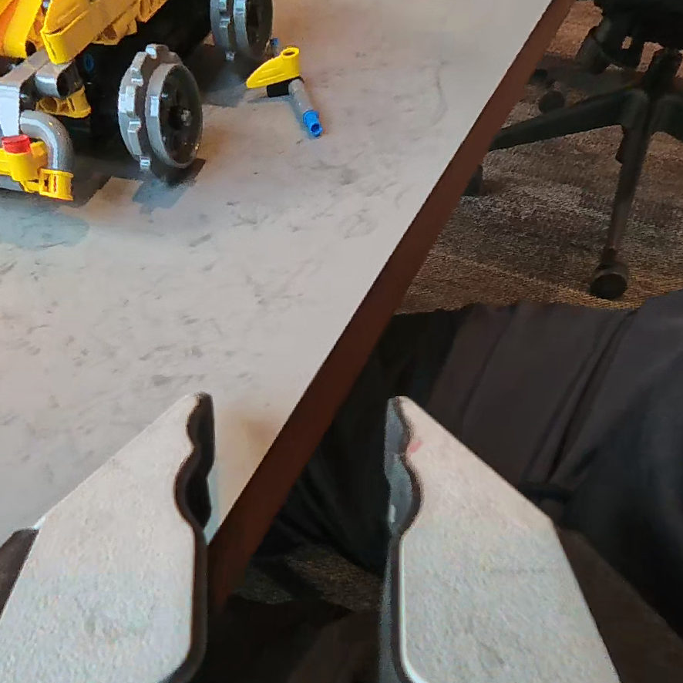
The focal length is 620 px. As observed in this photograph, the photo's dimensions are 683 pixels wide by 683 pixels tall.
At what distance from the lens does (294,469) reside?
6.62 inches

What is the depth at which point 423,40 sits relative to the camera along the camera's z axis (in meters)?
0.313

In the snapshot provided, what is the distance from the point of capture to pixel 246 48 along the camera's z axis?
27.6 cm

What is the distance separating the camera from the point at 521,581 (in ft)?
0.265

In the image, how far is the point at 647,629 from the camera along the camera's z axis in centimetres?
7.4

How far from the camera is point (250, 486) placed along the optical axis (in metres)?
0.148

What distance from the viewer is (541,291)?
123.0 centimetres
